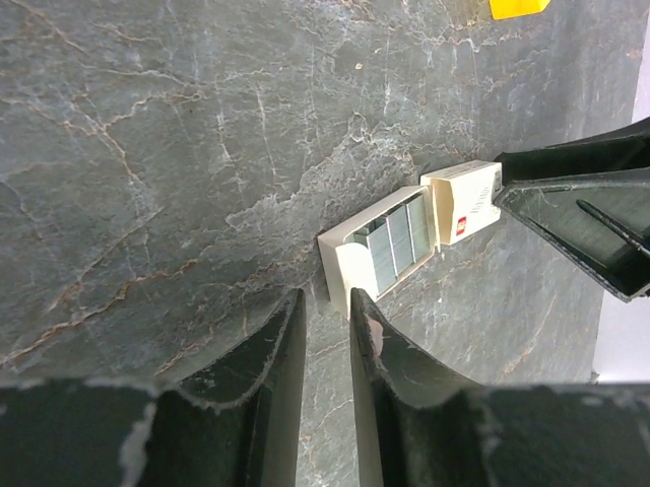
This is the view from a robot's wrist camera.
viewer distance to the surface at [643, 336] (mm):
526
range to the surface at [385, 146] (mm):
179
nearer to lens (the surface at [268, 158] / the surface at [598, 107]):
surface at [268, 158]
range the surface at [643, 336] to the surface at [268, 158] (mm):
580
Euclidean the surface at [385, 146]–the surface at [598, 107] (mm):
308
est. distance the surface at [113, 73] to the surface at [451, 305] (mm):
198
